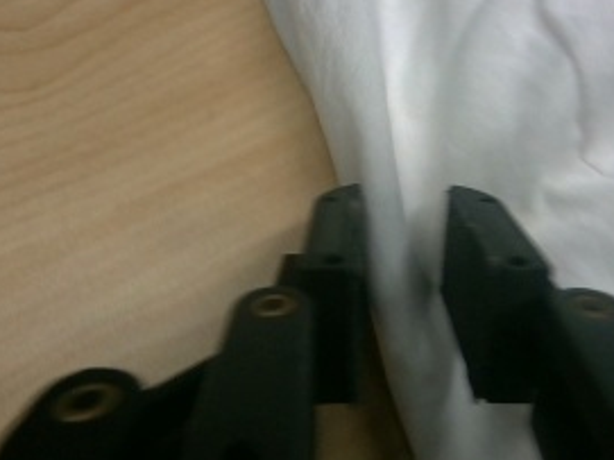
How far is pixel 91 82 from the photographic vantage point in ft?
0.478

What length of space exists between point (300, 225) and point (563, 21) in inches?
3.93

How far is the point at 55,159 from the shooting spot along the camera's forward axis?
5.32 inches

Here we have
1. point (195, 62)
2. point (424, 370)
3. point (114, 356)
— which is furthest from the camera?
point (195, 62)

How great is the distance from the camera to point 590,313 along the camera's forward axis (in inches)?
2.58

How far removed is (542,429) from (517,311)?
17mm

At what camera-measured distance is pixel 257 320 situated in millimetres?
70

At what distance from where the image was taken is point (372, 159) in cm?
11.3

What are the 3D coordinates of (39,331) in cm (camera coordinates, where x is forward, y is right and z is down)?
(11.9, -6.0, 2.3)

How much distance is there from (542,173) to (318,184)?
57 mm

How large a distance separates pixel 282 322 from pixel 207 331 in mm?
56

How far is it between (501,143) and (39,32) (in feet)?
0.458

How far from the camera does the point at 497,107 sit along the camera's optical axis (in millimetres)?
123

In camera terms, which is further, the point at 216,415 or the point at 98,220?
the point at 98,220

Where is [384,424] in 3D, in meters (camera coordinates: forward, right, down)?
(0.101, 0.016, 0.040)

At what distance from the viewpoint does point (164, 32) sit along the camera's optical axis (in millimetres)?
153

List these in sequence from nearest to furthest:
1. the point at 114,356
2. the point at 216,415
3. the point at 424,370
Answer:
the point at 216,415
the point at 424,370
the point at 114,356

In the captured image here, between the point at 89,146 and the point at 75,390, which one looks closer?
the point at 75,390

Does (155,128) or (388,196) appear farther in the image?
(155,128)

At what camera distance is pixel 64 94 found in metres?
0.144

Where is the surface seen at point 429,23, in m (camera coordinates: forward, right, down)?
(0.140, 0.036, -0.061)

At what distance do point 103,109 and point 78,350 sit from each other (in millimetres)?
65

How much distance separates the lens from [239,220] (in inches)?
5.05
